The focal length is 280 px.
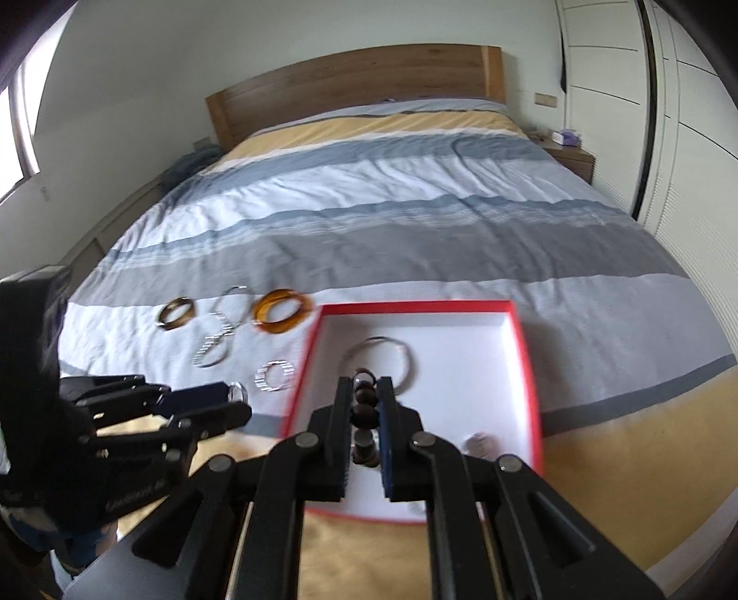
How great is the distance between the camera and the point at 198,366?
31.6 cm

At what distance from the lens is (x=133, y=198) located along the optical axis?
1.279m

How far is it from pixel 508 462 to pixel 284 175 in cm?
94.7

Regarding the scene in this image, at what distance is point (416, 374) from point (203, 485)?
23.6 centimetres

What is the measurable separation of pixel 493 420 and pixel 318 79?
1.819 meters

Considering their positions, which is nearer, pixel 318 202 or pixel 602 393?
pixel 602 393

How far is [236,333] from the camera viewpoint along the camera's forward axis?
34.8cm

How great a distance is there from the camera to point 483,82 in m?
1.142

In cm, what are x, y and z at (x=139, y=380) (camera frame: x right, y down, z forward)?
(-15.5, 4.8, 14.5)

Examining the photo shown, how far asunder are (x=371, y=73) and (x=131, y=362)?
5.674ft

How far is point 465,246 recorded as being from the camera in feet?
1.309

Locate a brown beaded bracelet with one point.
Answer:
(362, 406)

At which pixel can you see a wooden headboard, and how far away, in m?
(350, 93), 1.296 m

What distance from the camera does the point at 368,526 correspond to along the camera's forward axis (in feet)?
0.585

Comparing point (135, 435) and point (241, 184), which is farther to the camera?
point (241, 184)

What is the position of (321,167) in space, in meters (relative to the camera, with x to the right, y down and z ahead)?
(-0.138, -0.451, 0.809)

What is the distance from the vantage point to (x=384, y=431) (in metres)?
0.085

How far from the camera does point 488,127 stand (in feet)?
3.186

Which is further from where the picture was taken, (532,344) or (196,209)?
(196,209)
